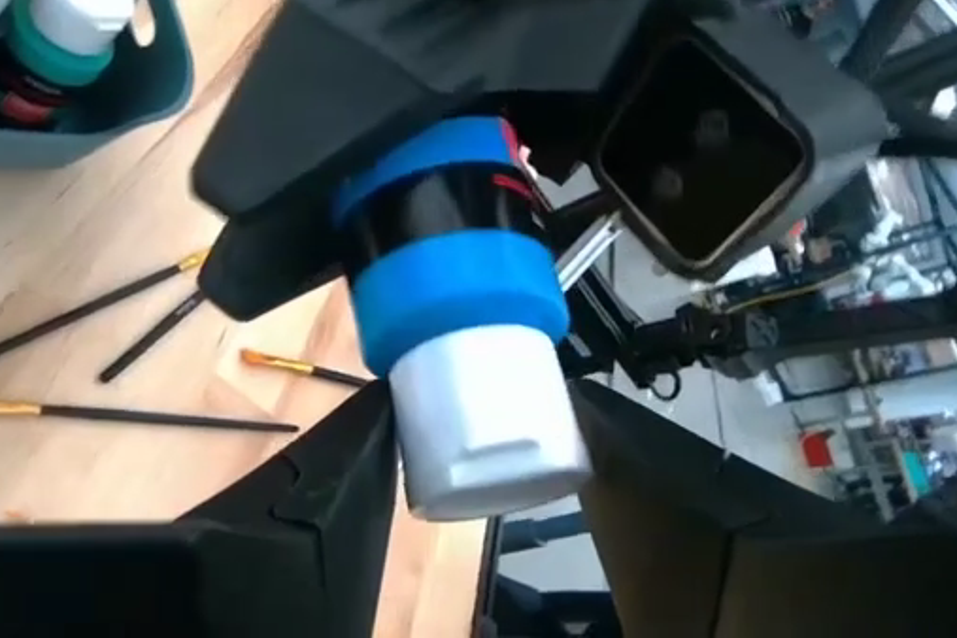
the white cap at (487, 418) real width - 3 cm.
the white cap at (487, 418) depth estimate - 9 cm.
